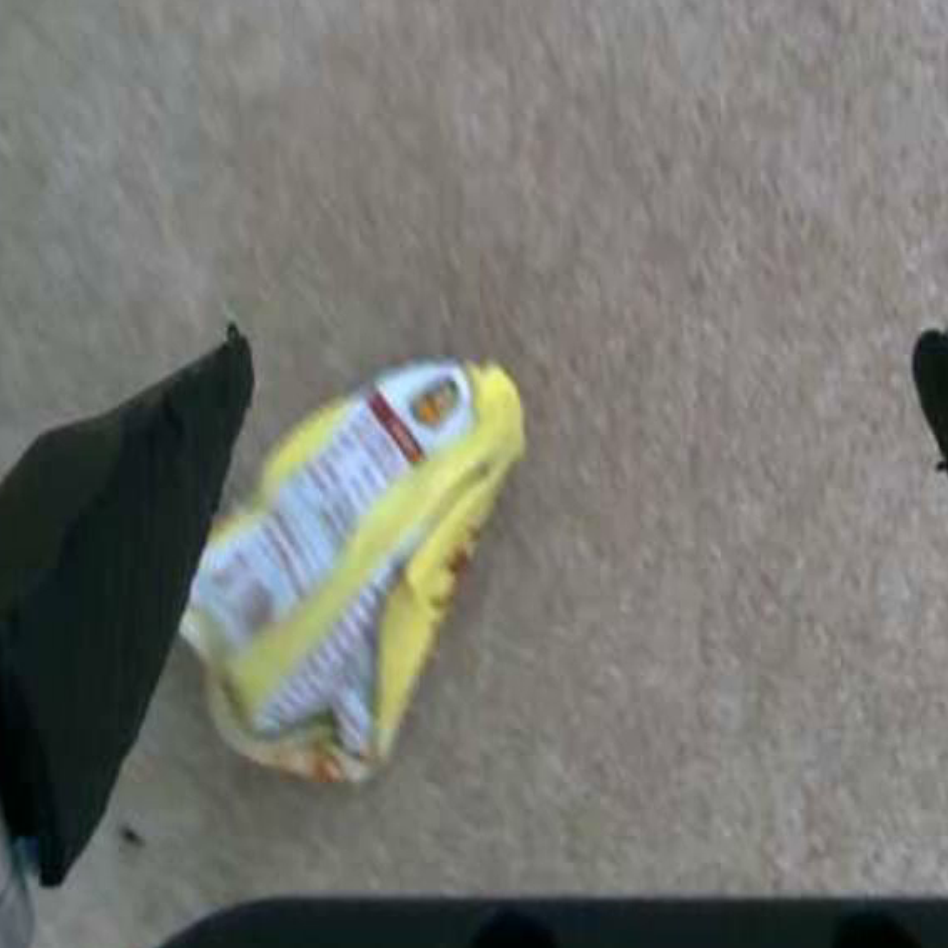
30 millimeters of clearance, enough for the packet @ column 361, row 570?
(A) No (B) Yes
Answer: A
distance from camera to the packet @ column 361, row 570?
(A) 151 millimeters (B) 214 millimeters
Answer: B
